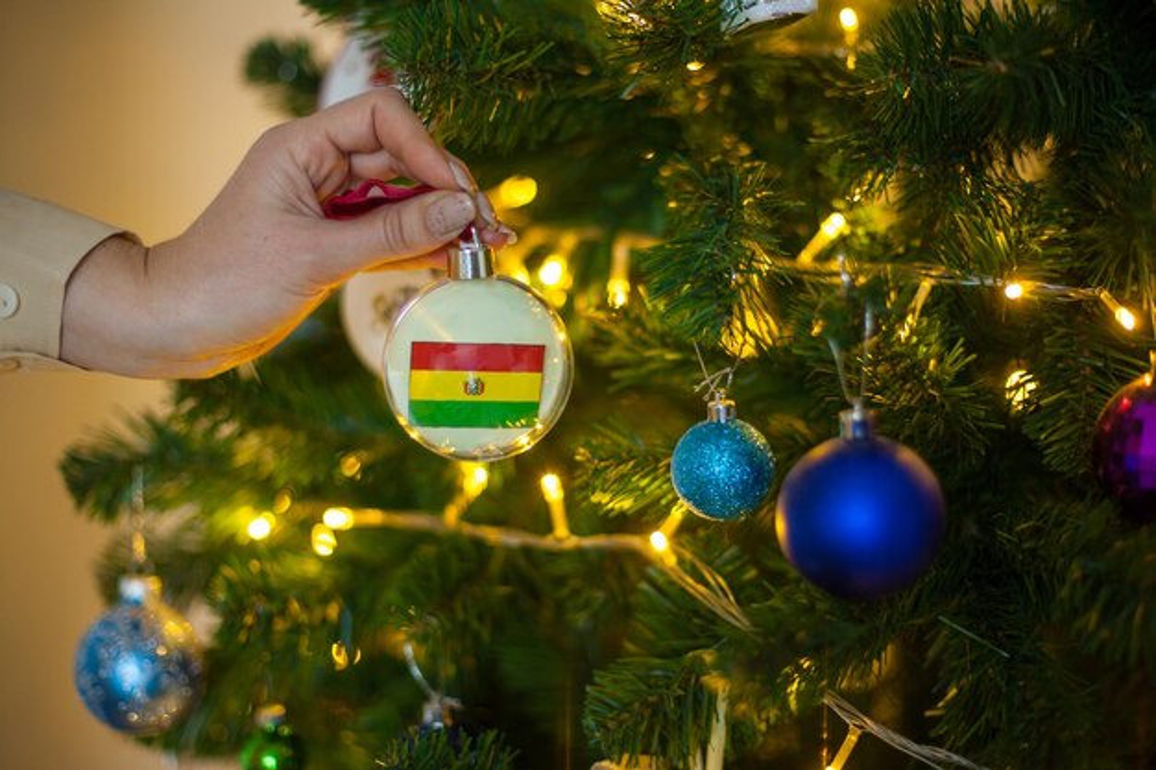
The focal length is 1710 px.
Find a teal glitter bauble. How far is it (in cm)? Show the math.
Location: (139, 661)
Edge pixels: (137, 733), (143, 577)
Apparent size = √((143 - 137)² + (733 - 577)²) = 156 px
Real size ≈ 6.5 cm
Distance from the camera = focal length · real size / apparent size = 1710 · 6.5 / 156 = 71.2 cm
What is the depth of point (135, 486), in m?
0.696
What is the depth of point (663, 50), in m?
0.519
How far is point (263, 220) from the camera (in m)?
0.590
